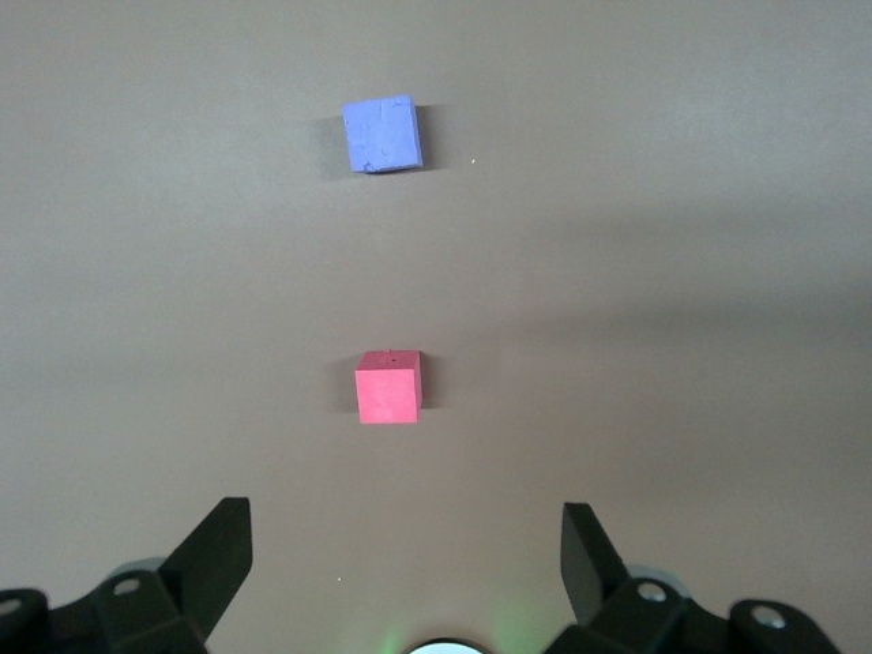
Query: If your eyes travel up the frame, which of the purple-blue cube at column 382, row 132 or the pinkish-red cube at column 390, row 390 is the final one they meet?
Result: the purple-blue cube
Query: On which side of the purple-blue cube at column 382, row 132, right or left as the camera sees it, should a brace go so it doesn't tip when the gripper pulls it sideways?
Result: right
